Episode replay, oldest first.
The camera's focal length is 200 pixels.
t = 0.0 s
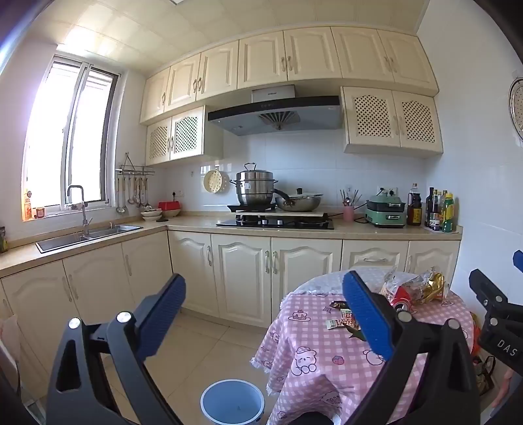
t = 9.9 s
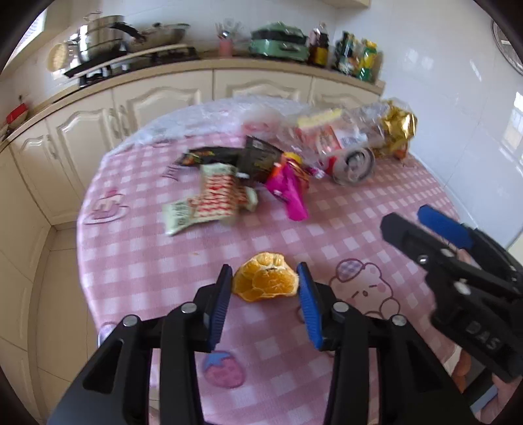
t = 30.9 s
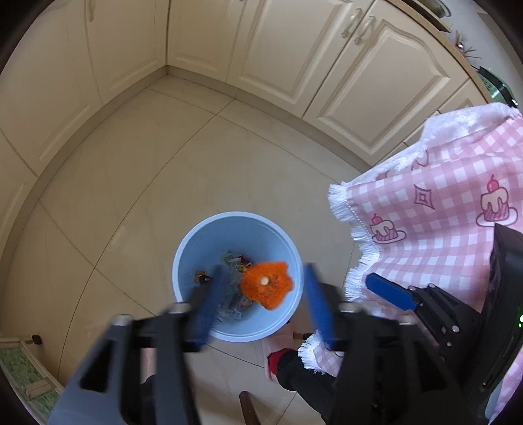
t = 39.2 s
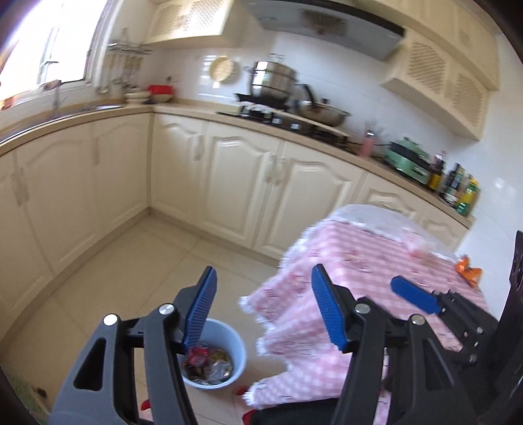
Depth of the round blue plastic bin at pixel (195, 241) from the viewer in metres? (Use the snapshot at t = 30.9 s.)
0.38m
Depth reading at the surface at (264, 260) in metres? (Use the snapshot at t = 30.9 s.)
0.53m
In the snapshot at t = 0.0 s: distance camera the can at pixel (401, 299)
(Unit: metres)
0.38m
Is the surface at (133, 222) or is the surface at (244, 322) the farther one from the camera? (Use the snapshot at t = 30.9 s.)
The surface at (133, 222)
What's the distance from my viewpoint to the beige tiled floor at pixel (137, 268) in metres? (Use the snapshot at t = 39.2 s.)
0.94m
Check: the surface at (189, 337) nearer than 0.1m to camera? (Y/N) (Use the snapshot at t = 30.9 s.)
Y
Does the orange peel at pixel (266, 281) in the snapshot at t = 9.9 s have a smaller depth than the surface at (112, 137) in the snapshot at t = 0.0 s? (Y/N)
Y
